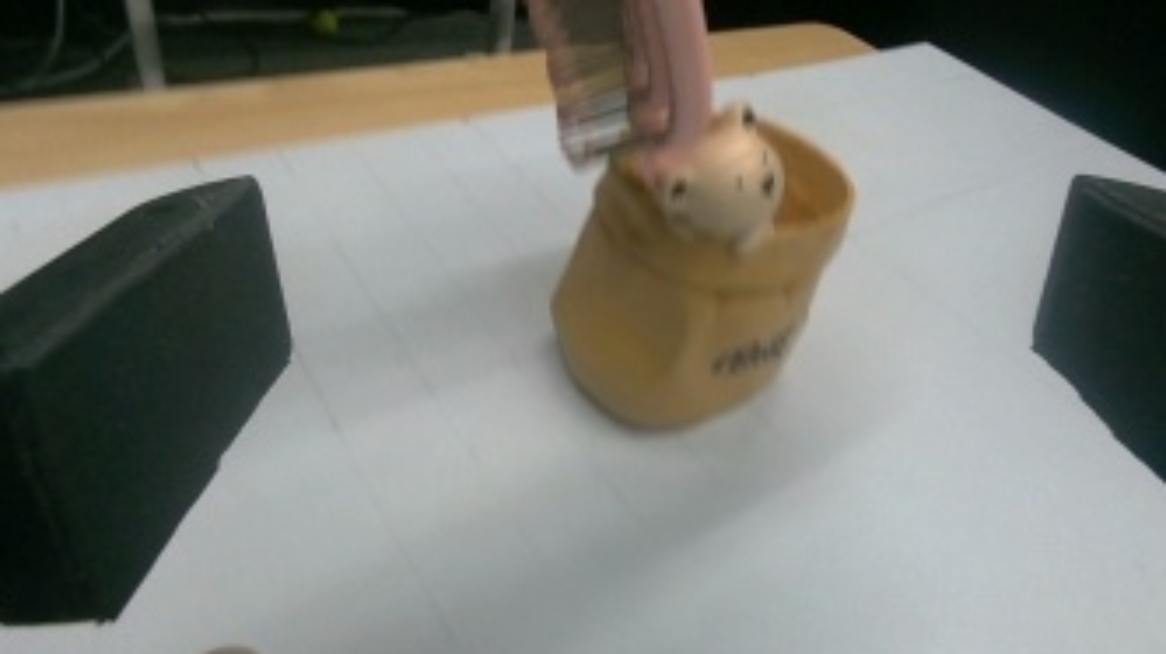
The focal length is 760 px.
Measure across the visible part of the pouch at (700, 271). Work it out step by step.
Real span: about 7.3 cm
Edges: (587, 220), (804, 319)
Span in pixels = sqrt((804 - 587)^2 + (319 - 220)^2) = 239 px
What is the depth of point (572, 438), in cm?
23.2
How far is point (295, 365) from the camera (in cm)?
23.4
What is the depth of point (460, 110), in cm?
40.0
